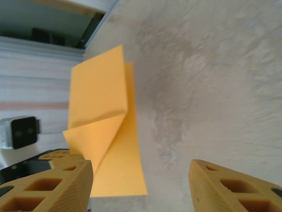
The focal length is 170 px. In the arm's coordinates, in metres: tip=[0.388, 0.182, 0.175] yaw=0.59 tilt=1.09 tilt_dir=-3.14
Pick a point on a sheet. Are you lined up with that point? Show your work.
Sheet: at (103, 115)
Going straight down, the gripper lands at: (274, 141)
Offset right in the image ≈ -0.136 m
Offset up in the image ≈ 0.027 m
Image right, in the arm's axes = (cos(yaw), sin(yaw)) = (cos(0.59), sin(0.59)) = (0.831, 0.556)
Image up, in the arm's axes = (-sin(yaw), cos(yaw)) = (-0.556, 0.831)
Move = offset right × image right + offset up × image up = -0.136 × (0.831, 0.556) + 0.027 × (-0.556, 0.831) = (-0.128, -0.053) m
Target = tip + move = (0.388, 0.182) + (-0.128, -0.053) = (0.260, 0.129) m
Length of the move = √((-0.128)² + (-0.053)²) = 0.139 m
Lined up (within 0.02 m)? 0.139 ≥ 0.02, so no
